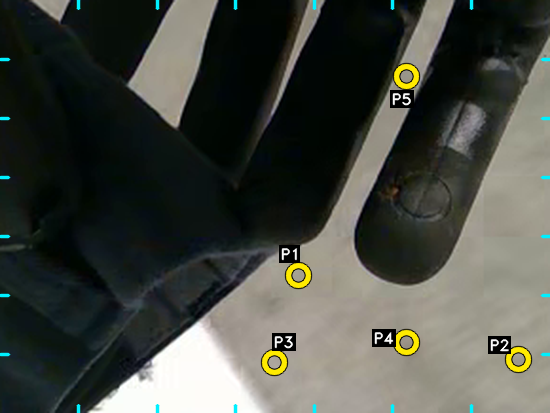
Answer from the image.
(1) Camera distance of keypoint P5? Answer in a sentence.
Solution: Keypoint P5 is at a depth of 68.9 centimetres.
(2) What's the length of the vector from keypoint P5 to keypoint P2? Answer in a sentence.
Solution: The real-world distance between keypoint P5 and keypoint P2 is approximately 26.4 centimetres.
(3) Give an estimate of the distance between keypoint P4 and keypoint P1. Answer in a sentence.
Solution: Between keypoint P4 and keypoint P1, the distance is 11.7 centimetres.
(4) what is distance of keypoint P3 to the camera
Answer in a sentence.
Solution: Keypoint P3 sits 74.0 centimetres from the camera.
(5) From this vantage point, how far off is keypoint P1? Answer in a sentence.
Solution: The depth of keypoint P1 is 72.9 centimetres.
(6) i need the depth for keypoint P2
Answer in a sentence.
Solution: From the look of it, keypoint P2 is 66.5 centimetres from the camera.
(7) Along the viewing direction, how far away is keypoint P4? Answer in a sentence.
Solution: Looking through the camera, keypoint P4 is about 69.6 centimetres away.
